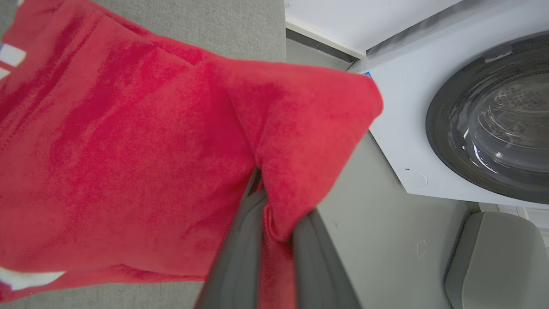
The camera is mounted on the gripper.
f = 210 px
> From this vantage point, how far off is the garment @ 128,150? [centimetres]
13.3 centimeters
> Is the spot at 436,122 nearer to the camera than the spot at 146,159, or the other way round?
the spot at 146,159
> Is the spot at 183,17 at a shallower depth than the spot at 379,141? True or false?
true
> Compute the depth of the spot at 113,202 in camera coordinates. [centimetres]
13.1 centimeters
